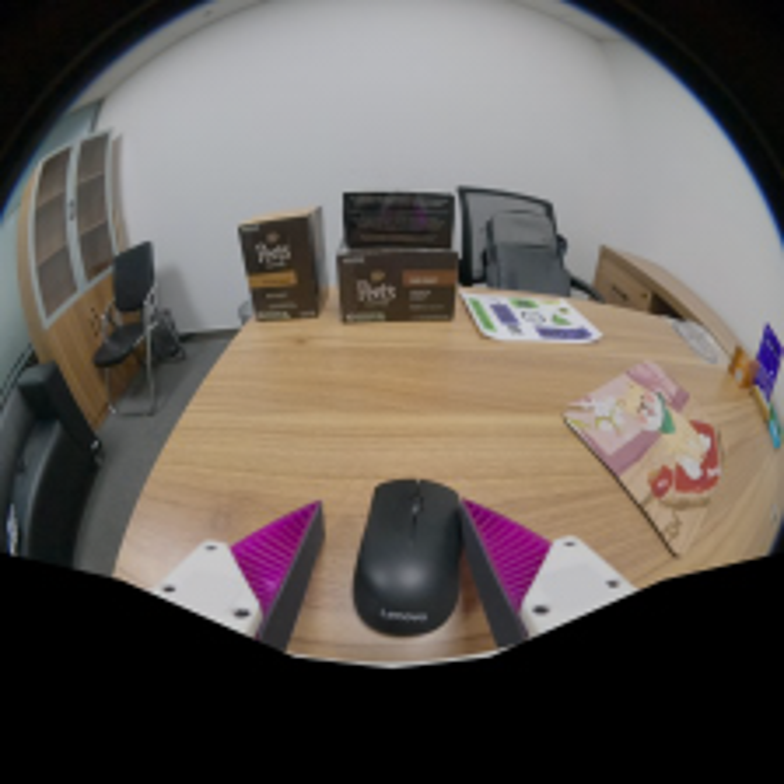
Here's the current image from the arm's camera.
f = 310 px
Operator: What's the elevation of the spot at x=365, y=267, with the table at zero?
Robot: approximately 76 mm
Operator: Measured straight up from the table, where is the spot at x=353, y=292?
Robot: approximately 45 mm
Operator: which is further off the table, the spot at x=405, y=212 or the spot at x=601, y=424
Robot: the spot at x=405, y=212
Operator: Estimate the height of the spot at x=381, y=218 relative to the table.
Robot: approximately 134 mm
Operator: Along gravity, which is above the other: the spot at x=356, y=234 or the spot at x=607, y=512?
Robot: the spot at x=356, y=234
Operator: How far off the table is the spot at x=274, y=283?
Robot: approximately 59 mm
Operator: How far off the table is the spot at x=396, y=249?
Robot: approximately 96 mm
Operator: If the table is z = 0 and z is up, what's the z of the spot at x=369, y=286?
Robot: approximately 52 mm
